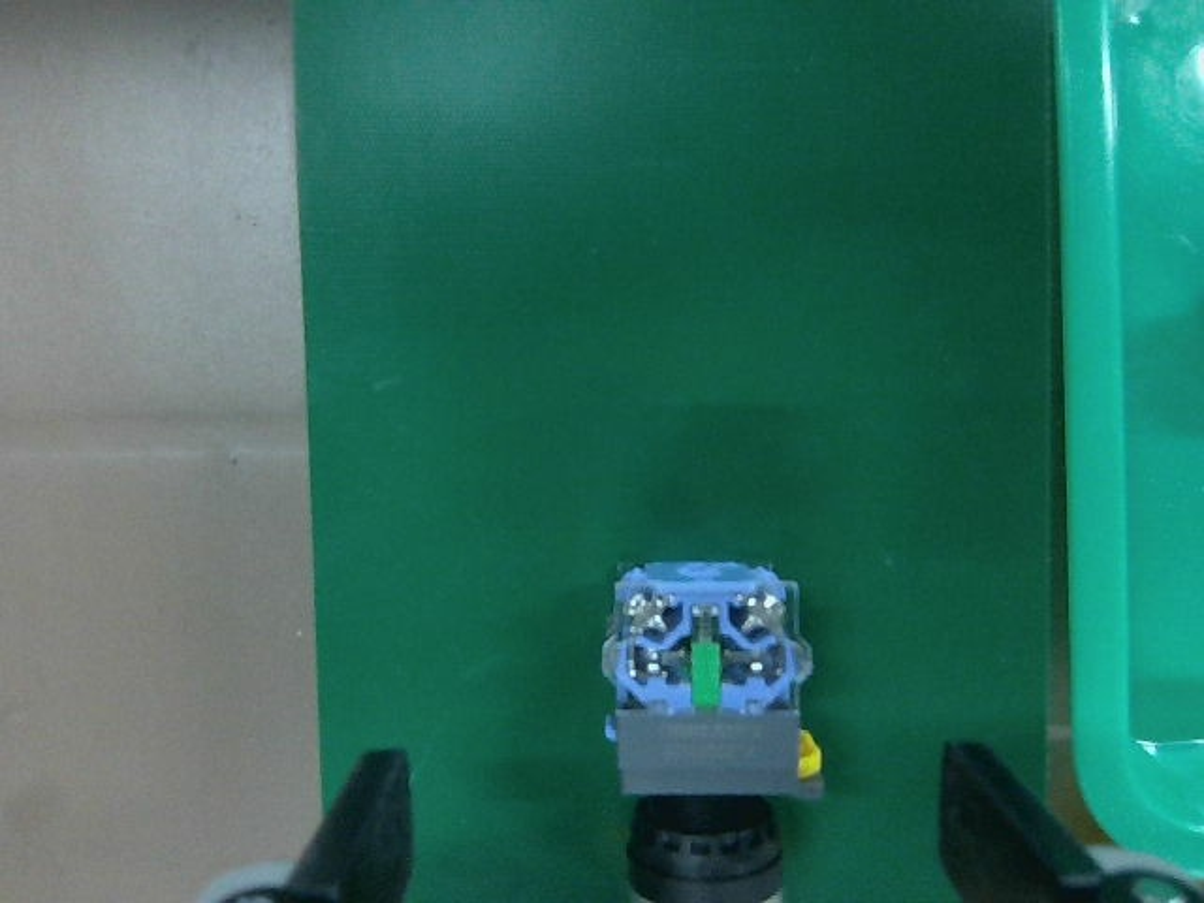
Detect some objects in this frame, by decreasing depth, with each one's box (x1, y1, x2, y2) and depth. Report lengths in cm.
1. green plastic tray: [1057, 0, 1204, 871]; 23.5 cm
2. green mat: [295, 0, 1055, 903]; 17.2 cm
3. black cylindrical knob: [626, 796, 783, 903]; 15.9 cm
4. blue mechanical component: [602, 561, 822, 796]; 15.0 cm

